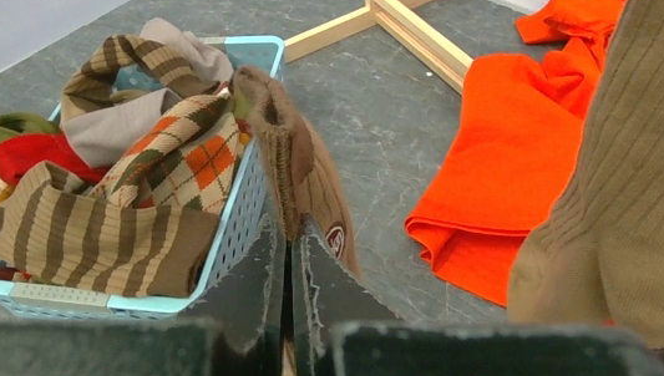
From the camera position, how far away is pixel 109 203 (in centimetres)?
36.4

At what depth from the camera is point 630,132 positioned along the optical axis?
0.655ft

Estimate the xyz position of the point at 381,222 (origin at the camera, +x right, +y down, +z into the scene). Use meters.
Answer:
(0.042, 0.029, 0.469)

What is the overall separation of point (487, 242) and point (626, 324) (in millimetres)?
201

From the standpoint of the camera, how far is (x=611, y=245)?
8.87 inches

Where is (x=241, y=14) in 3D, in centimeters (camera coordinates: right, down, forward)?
(-12.3, -23.5, 70.9)

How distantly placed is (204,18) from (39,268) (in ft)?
1.477

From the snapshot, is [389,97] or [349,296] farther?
[389,97]

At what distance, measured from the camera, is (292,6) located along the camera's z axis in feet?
2.310

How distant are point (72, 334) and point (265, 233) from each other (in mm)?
89

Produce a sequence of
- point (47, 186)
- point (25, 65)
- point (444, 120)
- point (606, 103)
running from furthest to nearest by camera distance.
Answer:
1. point (25, 65)
2. point (444, 120)
3. point (47, 186)
4. point (606, 103)

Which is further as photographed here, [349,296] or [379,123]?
[379,123]

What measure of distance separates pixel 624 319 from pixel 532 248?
52mm

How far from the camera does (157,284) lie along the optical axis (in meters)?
0.350

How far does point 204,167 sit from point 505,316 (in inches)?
9.68

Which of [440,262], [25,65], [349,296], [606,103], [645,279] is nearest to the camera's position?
[349,296]

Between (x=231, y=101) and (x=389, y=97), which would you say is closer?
(x=231, y=101)

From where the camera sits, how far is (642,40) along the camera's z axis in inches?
6.87

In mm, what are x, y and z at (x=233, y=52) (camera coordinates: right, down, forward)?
(-100, -136, 532)

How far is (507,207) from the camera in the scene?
0.428 metres

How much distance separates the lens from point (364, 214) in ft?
1.561

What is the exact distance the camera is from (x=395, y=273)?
0.436 meters

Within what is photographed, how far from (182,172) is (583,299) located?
276 millimetres
